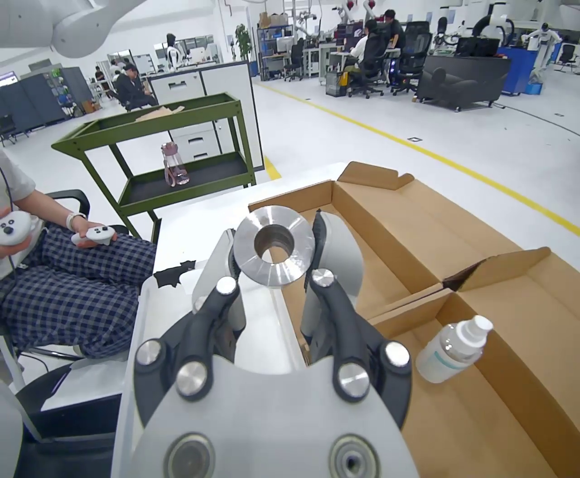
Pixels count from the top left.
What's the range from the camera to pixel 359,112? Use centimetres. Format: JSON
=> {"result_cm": 312.2}
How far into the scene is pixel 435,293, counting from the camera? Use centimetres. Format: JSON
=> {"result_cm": 27.2}
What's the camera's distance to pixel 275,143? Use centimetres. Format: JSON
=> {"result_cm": 256.7}
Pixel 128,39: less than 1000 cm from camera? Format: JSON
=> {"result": true}
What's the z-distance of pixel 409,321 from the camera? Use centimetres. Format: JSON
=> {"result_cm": 28.7}
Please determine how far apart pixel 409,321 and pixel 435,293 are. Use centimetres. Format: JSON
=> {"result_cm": 5.1}
